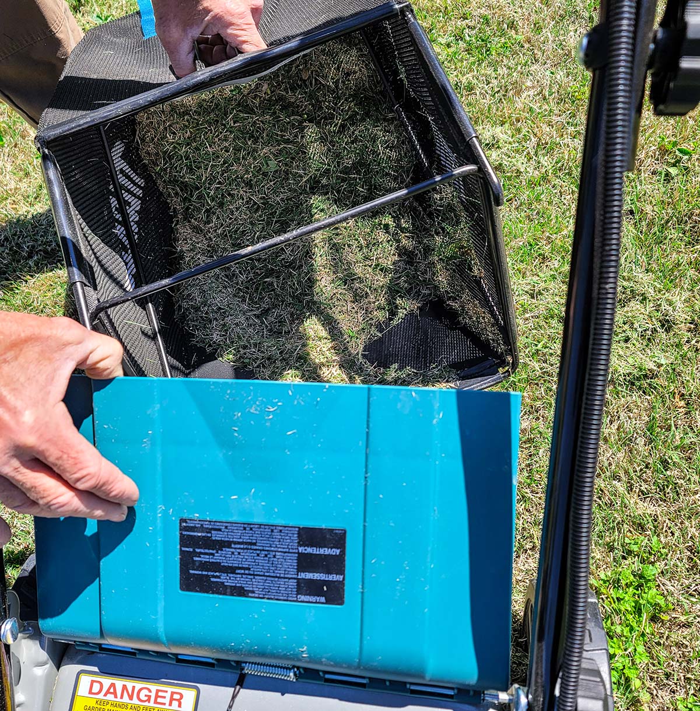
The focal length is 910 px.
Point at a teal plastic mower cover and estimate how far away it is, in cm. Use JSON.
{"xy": [295, 526], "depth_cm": 71.6}
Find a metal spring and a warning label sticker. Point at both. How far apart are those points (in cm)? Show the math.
Metal spring: pixel (270, 671), depth ≈ 72.7 cm
Warning label sticker: pixel (262, 561), depth ≈ 71.7 cm
Offset across the image ≈ 8.9 cm
Depth offset = 72.7 − 71.7 = 1.0 cm
Total distance = √(offset across the image² + depth offset²) = √(8.9² + 1.0²) = 9.0 cm
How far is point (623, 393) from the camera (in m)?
1.043
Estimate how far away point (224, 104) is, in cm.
105.4
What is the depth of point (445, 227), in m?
1.015
